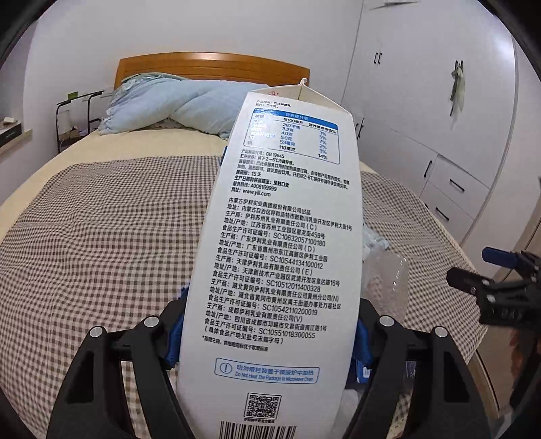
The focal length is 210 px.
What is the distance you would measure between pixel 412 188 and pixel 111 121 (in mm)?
2053

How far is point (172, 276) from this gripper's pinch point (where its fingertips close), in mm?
220

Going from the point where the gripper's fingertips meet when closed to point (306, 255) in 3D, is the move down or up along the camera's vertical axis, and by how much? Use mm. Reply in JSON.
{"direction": "up", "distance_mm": 23}

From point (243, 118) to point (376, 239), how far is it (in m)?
0.459

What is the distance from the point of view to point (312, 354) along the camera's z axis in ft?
0.230

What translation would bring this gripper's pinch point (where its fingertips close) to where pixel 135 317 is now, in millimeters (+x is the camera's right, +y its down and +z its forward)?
(-177, 87, 88)

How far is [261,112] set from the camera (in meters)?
0.106

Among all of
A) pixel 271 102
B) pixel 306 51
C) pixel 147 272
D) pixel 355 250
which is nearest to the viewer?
pixel 355 250

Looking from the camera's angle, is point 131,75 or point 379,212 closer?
point 379,212

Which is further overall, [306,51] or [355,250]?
[306,51]

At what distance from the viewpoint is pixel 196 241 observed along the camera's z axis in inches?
14.39

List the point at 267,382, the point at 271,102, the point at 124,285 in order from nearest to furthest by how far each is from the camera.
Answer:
the point at 267,382, the point at 271,102, the point at 124,285

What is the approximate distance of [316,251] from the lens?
8.4cm

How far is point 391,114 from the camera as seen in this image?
4.064 feet

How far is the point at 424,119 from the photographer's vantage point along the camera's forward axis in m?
0.957

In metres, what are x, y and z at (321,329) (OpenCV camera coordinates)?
(0.021, 0.041, 0.074)

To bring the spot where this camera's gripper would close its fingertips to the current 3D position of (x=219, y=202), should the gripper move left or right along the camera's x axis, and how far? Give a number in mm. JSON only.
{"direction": "left", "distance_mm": 20}

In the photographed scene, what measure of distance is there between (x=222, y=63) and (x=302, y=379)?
1.967 meters

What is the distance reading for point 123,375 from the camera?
0.149 m

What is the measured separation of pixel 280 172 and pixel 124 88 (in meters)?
1.725

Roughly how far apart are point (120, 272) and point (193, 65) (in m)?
1.790

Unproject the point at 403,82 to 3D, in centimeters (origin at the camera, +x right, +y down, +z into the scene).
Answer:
(102.7, -109.1, 102.8)

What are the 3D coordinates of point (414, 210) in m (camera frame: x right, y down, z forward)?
(0.550, -0.059, 0.643)

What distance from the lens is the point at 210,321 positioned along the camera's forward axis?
0.072 metres

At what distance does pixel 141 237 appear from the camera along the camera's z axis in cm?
33.8

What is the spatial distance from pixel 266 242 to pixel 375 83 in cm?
200.0

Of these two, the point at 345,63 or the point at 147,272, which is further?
the point at 345,63
